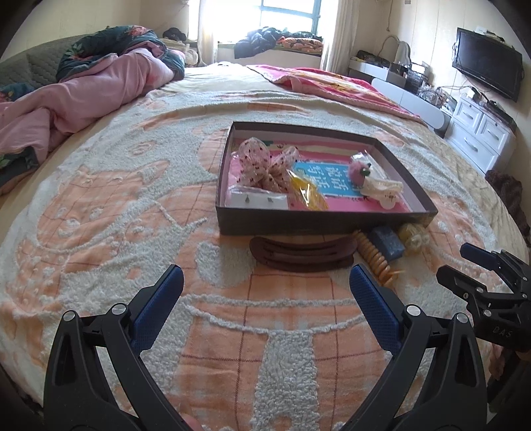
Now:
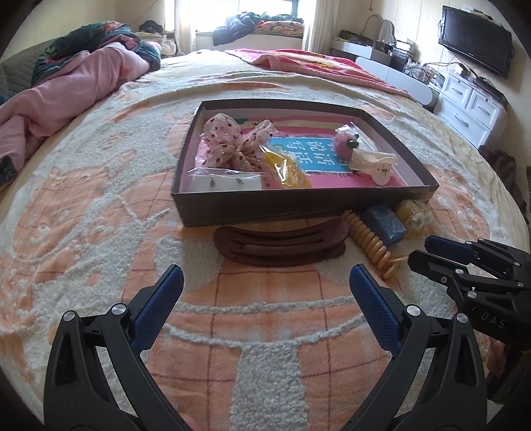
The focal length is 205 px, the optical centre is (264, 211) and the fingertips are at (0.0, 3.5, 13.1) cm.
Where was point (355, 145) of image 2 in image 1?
[367, 173]
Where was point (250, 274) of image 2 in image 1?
[277, 276]
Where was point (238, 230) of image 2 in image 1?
[268, 241]
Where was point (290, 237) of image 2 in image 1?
[310, 249]
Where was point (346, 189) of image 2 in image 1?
[357, 212]
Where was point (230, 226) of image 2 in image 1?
[262, 237]
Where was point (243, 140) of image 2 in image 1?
[272, 163]
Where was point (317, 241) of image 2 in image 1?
[331, 253]
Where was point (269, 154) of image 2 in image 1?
[295, 178]
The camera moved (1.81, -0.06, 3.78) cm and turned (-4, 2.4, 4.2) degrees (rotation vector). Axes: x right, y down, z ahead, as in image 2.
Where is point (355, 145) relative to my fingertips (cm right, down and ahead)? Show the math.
Same point in image 1: (367, 173)
Lens distortion: too large to triangulate
Estimated depth: about 23.8 cm
Right of the camera: about 11.8 cm
Down from the camera: about -8.5 cm
Offset = (right, down, depth) - fingertips = (11.8, -8.5, 23.8) - (0.0, 3.5, 13.1) = (11.8, -12.0, 10.7) cm
Between the fingers? no
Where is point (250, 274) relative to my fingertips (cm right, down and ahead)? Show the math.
Same point in image 1: (277, 276)
Lens distortion: small
With the camera's turn undone = (277, 276) rotated by (4, -2.4, -4.2) degrees = (272, 260)
Disparity in x = 272 - 250 = 22 px
Pixels from centre = 272 - 264 = 8 px
Depth = (focal length * move right - pixels from centre * move ahead) / disparity = (205 * 1.81 - 8 * 3.78) / 22 = (371.05 - 30.24) / 22 = 340.81 / 22 = 15.5 cm
Right of the camera = (x - centre x) * depth / focal length = (250 - 264) * 15.5 / 205 = -1.1 cm
Down from the camera = (y - centre y) * depth / focal length = (274 - 211) * 15.5 / 205 = 4.8 cm
Offset = (right, down, depth) - fingertips = (-1.1, 4.8, 15.5) - (0.0, 3.5, 13.1) = (-1.1, 1.3, 2.4) cm
Between the fingers? no
